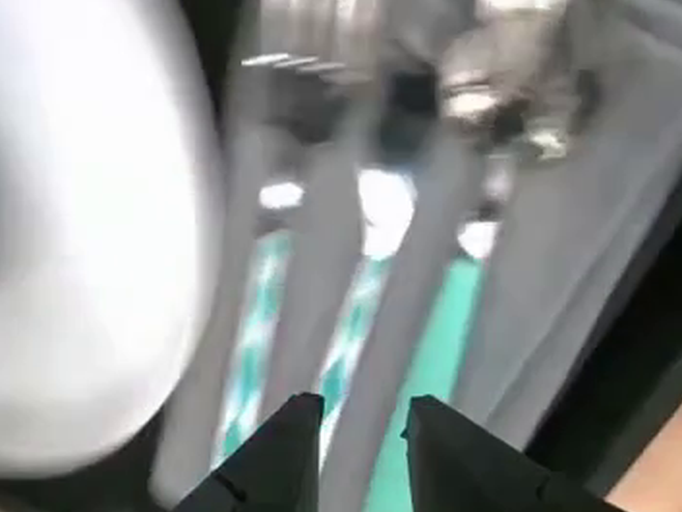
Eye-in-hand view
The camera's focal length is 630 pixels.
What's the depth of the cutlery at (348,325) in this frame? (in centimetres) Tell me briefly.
That's 20.5cm.
